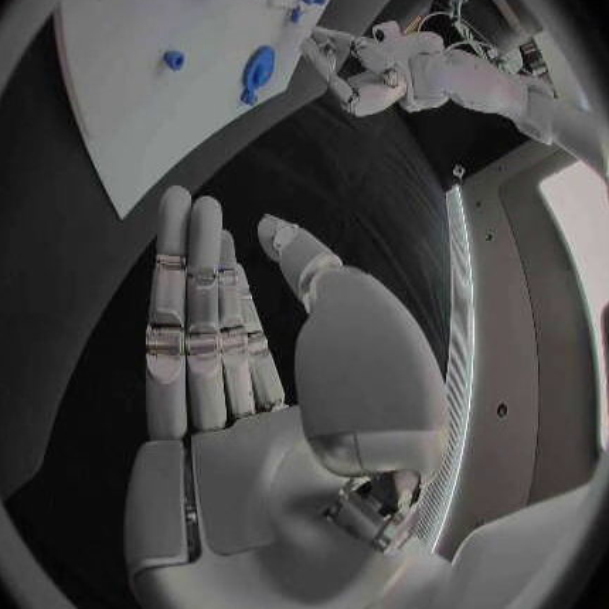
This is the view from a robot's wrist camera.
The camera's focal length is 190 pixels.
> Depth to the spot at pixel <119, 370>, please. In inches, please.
Maybe 11.0 in.
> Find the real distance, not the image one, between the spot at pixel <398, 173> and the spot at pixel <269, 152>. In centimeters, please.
I'd say 97.2 cm.
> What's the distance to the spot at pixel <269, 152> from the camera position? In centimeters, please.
Around 68.5 cm.
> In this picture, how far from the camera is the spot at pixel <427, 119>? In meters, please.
1.341 m, roughly.
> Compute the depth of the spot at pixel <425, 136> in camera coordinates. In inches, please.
Around 58.0 in.
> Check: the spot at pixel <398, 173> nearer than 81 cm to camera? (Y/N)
N.
